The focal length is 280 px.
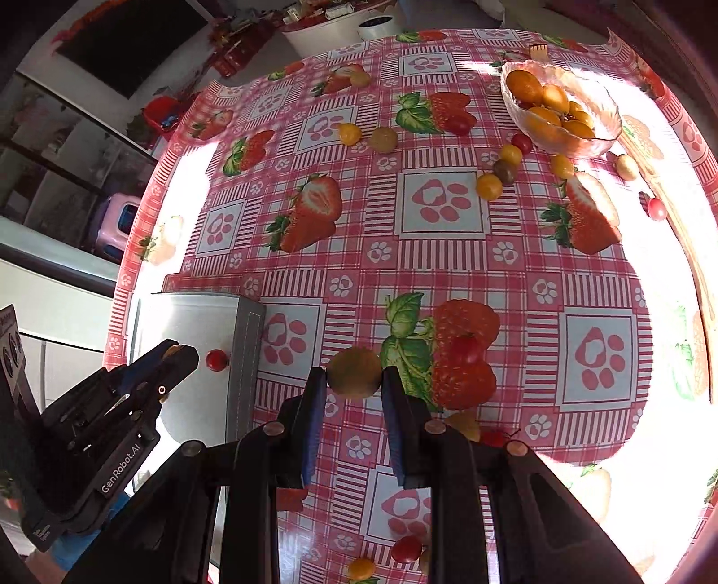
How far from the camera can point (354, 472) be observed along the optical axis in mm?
183

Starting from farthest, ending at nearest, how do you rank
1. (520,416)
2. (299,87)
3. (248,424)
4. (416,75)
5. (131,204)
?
(131,204) → (299,87) → (416,75) → (248,424) → (520,416)

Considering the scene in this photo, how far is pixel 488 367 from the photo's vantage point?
0.549ft

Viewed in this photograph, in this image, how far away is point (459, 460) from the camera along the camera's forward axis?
0.198 feet

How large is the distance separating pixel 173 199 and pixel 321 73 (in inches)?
12.34

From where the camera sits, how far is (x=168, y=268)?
1.087ft

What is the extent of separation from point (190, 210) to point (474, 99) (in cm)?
40.4

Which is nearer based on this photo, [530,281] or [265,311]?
[530,281]

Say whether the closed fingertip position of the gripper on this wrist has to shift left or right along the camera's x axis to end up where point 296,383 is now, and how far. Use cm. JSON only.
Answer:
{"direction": "left", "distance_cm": 4.6}

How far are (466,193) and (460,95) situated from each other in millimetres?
146

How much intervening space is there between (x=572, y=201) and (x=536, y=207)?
0.128 ft

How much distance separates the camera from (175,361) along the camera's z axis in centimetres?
15.4

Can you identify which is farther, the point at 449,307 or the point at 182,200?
the point at 182,200

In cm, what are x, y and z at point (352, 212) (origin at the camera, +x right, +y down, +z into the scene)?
(0.0, -8.3, 23.4)

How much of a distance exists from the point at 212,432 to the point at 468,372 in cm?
24.4

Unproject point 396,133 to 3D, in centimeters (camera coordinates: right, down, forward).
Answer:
(4.2, -16.2, 22.1)

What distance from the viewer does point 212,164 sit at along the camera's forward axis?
357 millimetres

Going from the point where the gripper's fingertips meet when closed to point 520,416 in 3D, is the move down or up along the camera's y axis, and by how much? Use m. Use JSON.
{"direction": "down", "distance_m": 0.037}

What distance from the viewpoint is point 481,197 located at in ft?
0.637

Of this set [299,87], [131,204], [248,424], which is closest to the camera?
[248,424]

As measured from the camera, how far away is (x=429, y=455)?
7.0cm

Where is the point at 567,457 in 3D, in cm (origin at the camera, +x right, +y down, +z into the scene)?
(15.1, 10.5, 12.7)

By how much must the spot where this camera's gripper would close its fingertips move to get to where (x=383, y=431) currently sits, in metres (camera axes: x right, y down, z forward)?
(0.021, 0.053, 0.054)

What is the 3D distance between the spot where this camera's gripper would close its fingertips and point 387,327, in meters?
0.078

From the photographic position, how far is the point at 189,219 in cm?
33.9

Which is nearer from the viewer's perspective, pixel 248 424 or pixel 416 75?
pixel 248 424

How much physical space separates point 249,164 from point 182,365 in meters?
0.277
